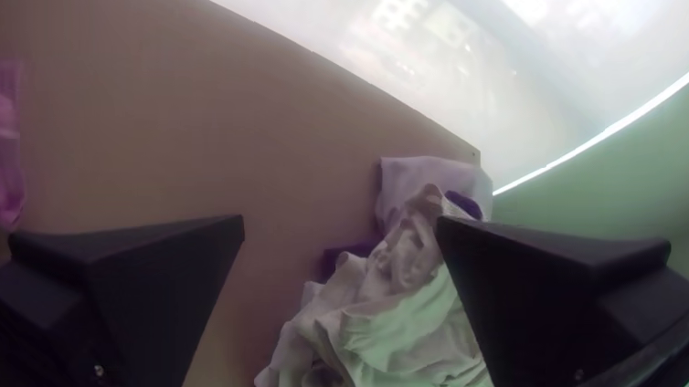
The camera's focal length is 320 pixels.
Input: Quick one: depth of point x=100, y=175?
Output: Depth: 0.286 metres.
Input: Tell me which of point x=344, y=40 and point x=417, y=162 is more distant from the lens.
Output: Point x=344, y=40 is further.
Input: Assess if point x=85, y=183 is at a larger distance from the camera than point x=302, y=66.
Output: No.
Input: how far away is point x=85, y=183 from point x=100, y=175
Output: Roughly 0.022 metres.
